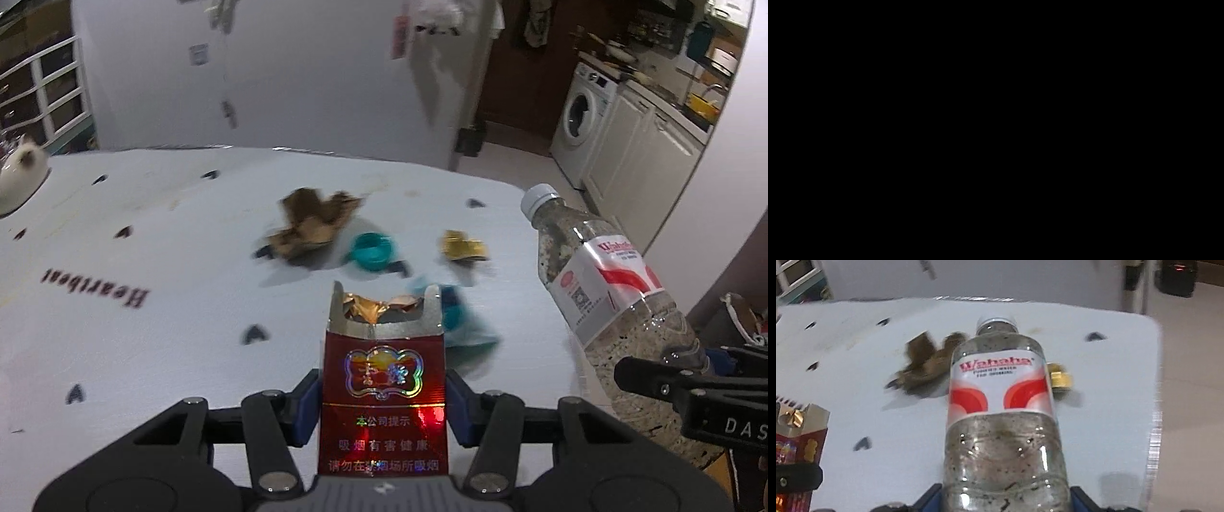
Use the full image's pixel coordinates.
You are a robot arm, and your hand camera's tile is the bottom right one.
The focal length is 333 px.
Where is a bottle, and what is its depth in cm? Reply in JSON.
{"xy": [1003, 413], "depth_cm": 13.4}
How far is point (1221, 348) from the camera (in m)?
1.558
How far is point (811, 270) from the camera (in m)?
1.081
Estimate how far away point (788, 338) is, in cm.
69.6
